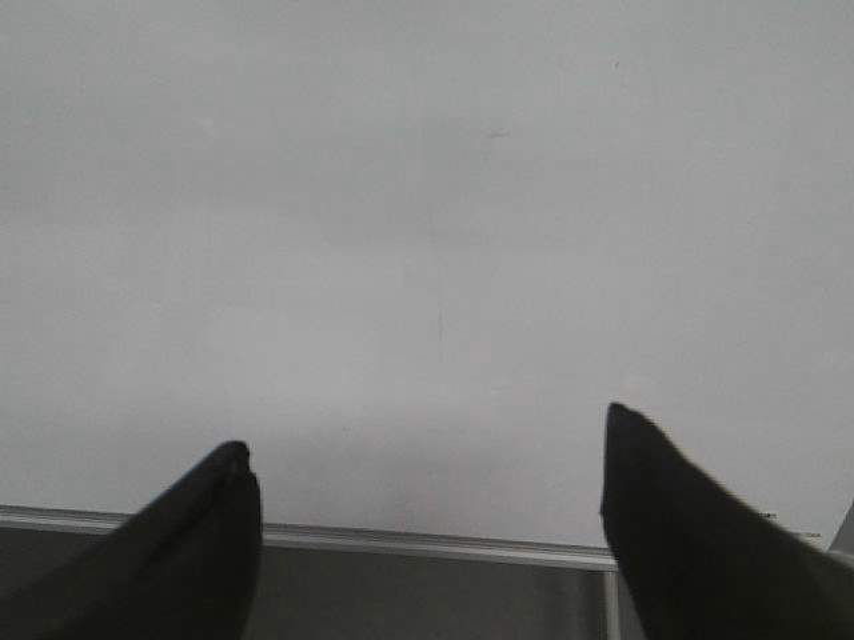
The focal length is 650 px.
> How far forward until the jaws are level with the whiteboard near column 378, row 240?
Around 208 mm to go.
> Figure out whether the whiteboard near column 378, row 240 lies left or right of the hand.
Should be left.
